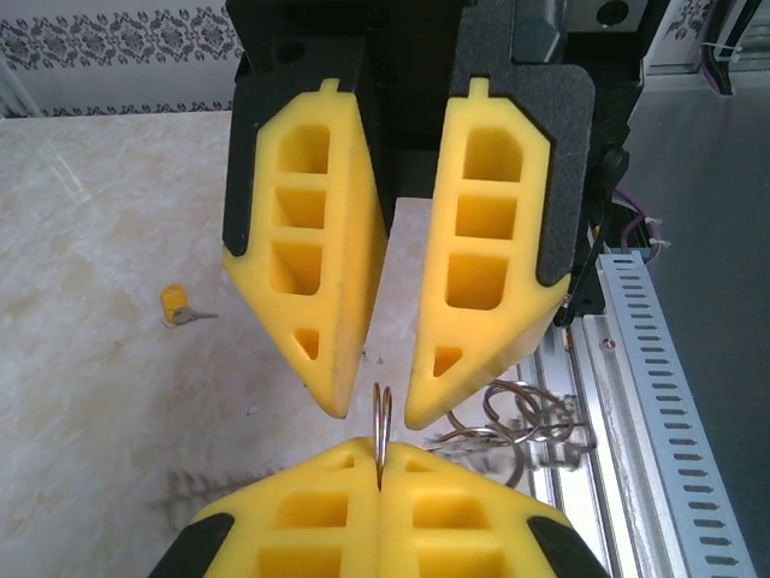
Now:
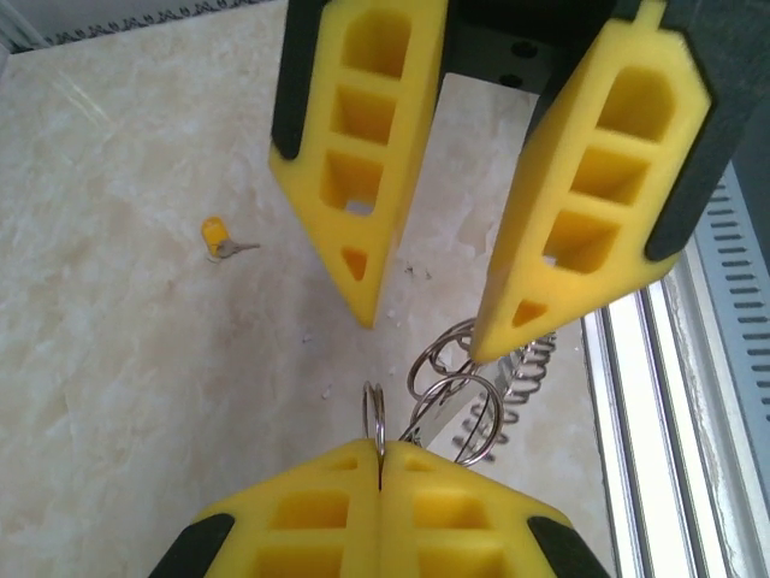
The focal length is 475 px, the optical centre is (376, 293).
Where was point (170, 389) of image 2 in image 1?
[94, 453]
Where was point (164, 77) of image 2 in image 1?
[151, 156]
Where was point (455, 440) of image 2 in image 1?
hidden
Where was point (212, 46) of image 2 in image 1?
[202, 137]
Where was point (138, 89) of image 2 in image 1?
[124, 163]
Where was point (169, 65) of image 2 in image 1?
[157, 147]
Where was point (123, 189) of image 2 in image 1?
[87, 249]
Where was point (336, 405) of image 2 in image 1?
hidden
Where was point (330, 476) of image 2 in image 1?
on the gripper
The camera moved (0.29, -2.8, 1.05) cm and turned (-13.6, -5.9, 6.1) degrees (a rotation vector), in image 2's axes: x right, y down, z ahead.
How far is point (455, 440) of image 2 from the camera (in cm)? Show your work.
Same point in image 1: hidden, so can't triangulate
Depth by eye: about 33.8 cm
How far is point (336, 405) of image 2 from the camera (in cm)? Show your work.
Same point in image 1: hidden, so can't triangulate
Depth by eye: about 36.8 cm
